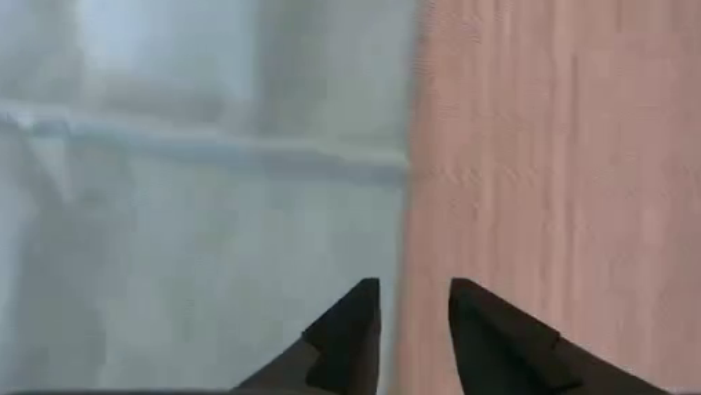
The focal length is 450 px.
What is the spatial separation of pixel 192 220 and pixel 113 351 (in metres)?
0.047

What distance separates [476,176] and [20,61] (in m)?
0.155

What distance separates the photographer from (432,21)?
172 millimetres

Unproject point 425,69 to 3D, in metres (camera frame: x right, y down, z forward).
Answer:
(0.029, -0.048, 0.171)

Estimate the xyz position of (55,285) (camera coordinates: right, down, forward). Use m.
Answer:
(-0.089, 0.027, 0.138)

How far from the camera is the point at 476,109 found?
7.00 inches

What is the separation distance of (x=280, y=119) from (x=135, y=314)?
0.258ft

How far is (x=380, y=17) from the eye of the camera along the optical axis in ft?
0.544

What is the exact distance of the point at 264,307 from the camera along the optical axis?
0.154 metres

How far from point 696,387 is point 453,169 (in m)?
0.178

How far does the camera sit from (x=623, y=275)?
0.201 m

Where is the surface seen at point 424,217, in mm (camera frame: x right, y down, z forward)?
(29, 8, 172)

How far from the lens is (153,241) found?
0.476ft

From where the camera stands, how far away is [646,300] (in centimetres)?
20.5

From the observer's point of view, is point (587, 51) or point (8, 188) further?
point (587, 51)

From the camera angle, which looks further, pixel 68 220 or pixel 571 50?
pixel 571 50

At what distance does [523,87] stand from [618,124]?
0.054m

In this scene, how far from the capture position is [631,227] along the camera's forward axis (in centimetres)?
20.1

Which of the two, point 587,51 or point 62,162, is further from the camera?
point 587,51

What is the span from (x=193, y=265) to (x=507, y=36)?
0.148 meters

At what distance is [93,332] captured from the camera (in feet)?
0.460
